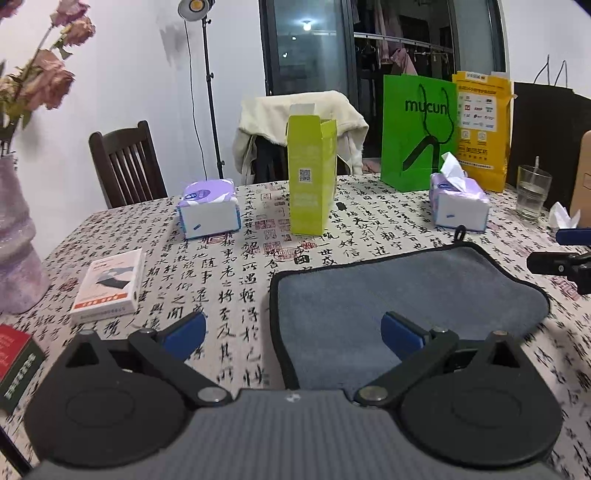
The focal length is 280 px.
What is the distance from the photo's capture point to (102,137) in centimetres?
65.3

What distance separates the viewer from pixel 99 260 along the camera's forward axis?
361mm

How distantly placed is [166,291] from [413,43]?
3.35 meters

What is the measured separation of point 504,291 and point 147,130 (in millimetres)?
1263

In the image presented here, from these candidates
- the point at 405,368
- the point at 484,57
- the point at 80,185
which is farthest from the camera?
the point at 484,57

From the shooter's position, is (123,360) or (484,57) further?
(484,57)

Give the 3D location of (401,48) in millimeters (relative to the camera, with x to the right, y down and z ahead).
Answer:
(1130, -2074, 2192)

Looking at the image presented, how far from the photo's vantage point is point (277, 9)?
1478mm

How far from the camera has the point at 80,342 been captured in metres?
0.07

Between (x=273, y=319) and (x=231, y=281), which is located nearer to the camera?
(x=273, y=319)

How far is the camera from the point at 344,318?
25.2 cm

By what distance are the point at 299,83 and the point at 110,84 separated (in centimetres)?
146.6

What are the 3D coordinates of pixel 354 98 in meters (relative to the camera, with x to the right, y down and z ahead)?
(0.462, -1.141, 1.881)

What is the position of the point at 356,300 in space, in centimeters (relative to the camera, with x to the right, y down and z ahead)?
(6.4, 5.6, 27.6)

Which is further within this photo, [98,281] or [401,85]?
[401,85]

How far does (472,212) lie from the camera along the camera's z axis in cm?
39.3

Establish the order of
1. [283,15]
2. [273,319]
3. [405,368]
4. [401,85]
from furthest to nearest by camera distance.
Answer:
[283,15], [401,85], [273,319], [405,368]

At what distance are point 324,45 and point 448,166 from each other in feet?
6.18

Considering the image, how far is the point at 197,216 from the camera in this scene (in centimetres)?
43.0

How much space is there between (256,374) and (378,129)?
311.8cm

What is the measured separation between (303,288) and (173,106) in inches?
61.86

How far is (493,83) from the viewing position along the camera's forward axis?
17.63 inches

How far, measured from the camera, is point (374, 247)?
15.26 inches
